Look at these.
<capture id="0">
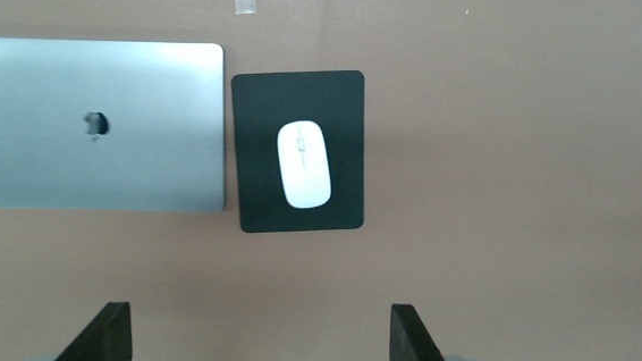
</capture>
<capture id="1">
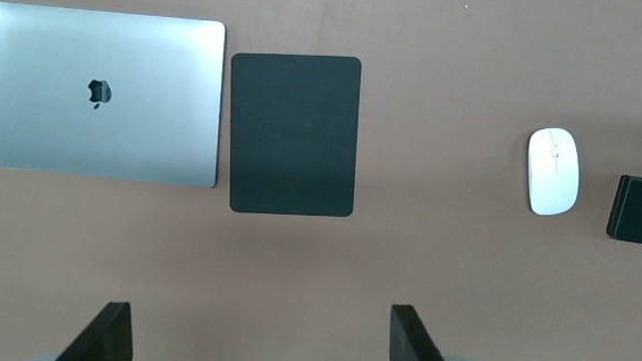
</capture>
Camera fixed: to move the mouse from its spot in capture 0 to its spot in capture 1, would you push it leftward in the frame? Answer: No.
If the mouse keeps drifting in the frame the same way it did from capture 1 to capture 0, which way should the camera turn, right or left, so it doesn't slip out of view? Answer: Left.
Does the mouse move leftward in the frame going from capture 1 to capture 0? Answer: Yes.
